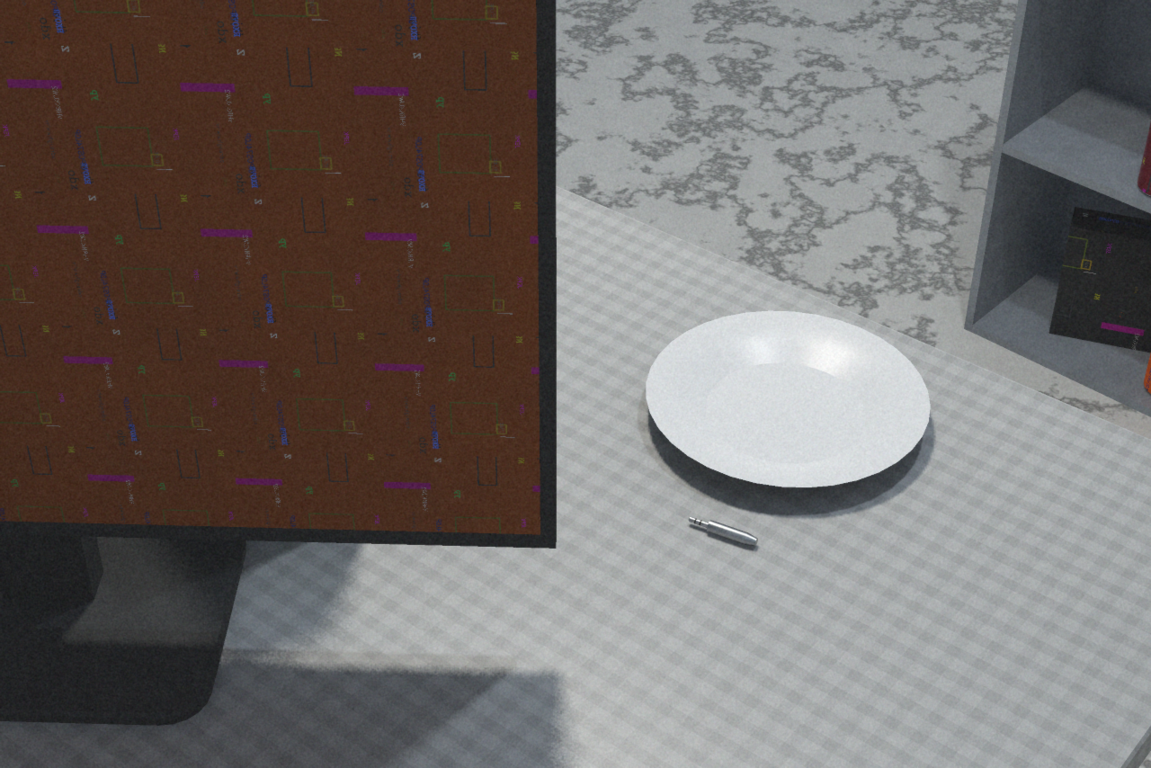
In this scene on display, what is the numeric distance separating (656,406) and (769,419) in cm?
7.9

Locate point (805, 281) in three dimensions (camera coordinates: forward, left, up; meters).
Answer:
(2.913, -0.356, 0.158)

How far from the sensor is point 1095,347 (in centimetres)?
276.3

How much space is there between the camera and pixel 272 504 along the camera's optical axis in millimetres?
1072

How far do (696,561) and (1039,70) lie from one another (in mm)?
1619

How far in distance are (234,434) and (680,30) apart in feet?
8.682

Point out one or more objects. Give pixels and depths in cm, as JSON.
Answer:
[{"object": "plug", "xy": [727, 531], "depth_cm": 119.3}]

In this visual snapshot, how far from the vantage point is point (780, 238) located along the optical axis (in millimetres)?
3007

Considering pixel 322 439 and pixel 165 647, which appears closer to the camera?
pixel 322 439

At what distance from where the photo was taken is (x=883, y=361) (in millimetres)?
1320

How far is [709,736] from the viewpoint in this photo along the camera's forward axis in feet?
3.507

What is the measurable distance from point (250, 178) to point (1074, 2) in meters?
1.905

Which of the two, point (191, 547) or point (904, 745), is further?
point (191, 547)

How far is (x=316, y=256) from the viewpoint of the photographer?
96.5 cm

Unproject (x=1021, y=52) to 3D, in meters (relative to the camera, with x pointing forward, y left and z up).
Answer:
(2.532, -0.601, 0.446)

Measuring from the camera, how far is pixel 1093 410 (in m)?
2.668

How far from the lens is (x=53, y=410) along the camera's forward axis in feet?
3.391

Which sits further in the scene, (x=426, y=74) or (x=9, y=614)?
(x=9, y=614)
